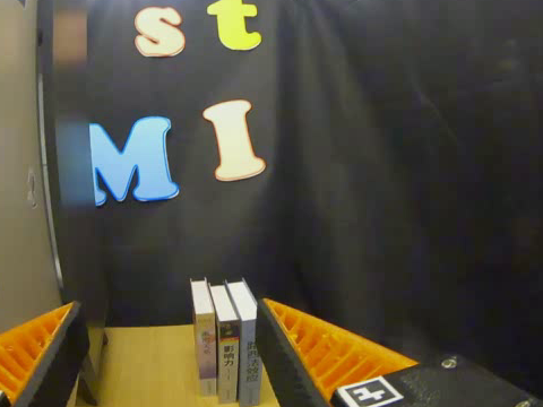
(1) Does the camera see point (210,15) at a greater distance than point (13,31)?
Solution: Yes.
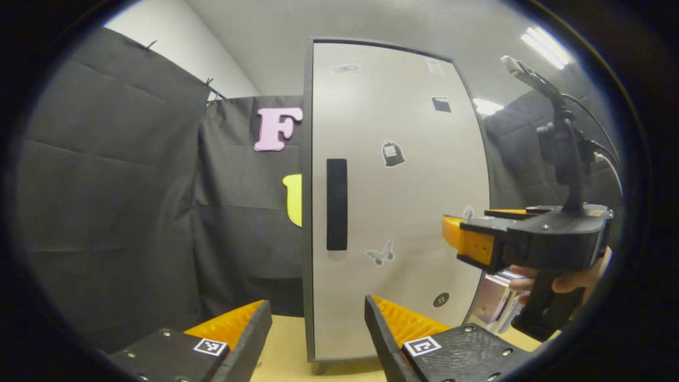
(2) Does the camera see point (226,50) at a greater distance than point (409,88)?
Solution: Yes.
